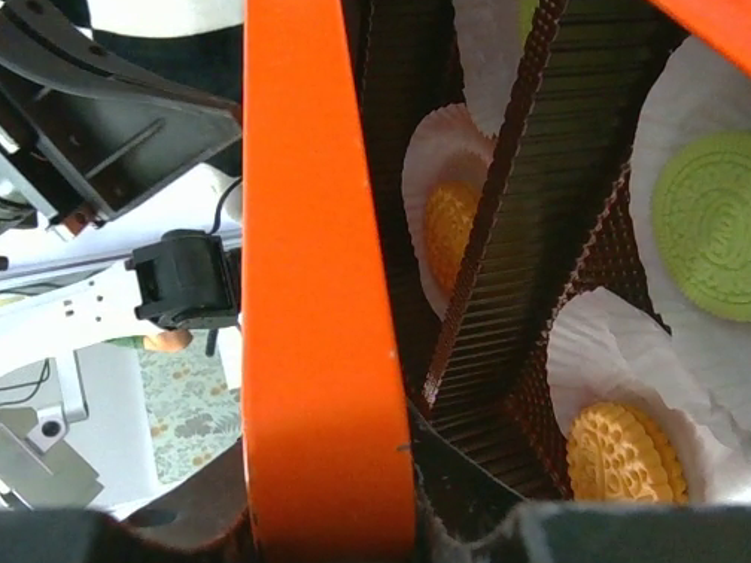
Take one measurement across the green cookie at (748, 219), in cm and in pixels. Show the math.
Actual size ≈ 4.5 cm
Opposite edges: (748, 131), (748, 320)
Apparent size = 320 - 131 = 189 px
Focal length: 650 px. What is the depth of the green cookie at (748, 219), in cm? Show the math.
Distance = focal length · actual size / apparent size = 650 · 4.5 / 189 = 15.5 cm
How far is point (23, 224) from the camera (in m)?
0.35
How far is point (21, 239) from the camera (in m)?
0.85
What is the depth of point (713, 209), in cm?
15.9
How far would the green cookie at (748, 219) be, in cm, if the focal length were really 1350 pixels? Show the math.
Distance = focal length · actual size / apparent size = 1350 · 4.5 / 189 = 32.1 cm
